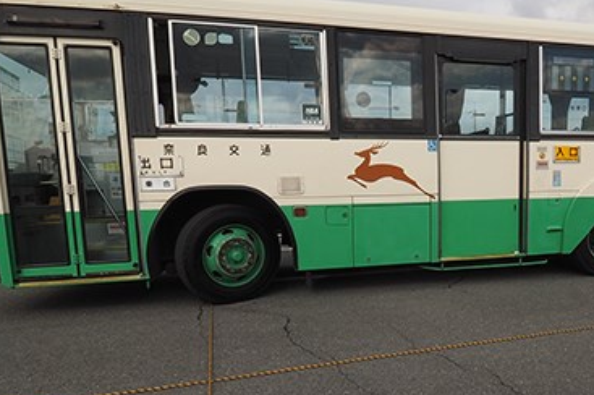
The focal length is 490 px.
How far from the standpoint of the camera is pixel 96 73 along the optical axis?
573 cm

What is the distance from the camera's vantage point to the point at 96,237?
5.85 m

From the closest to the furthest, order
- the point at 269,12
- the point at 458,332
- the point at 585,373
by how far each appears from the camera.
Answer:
the point at 585,373 < the point at 458,332 < the point at 269,12

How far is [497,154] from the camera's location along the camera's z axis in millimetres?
5825

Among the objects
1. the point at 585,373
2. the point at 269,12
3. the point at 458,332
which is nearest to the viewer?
the point at 585,373

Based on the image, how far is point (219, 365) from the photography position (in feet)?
13.6

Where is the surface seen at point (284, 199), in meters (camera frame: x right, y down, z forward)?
(-0.07, 0.03, 5.73)

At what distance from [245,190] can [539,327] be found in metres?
3.42

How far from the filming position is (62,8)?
5.60 meters

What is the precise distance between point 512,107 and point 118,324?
198 inches

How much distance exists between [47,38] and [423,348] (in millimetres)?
4719

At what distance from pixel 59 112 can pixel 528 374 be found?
16.7 feet

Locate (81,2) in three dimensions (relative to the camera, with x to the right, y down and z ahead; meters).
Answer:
(-1.97, -1.91, 5.59)

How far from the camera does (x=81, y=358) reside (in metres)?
4.60

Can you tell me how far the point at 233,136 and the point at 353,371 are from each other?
2.96 meters

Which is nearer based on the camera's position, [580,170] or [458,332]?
[458,332]

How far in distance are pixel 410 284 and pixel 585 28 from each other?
4.06 metres

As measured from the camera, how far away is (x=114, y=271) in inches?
230

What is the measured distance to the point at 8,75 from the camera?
574 centimetres

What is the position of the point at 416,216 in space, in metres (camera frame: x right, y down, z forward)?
(1.48, 0.22, 5.79)

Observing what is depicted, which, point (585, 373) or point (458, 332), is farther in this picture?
point (458, 332)

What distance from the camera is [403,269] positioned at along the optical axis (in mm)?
7291
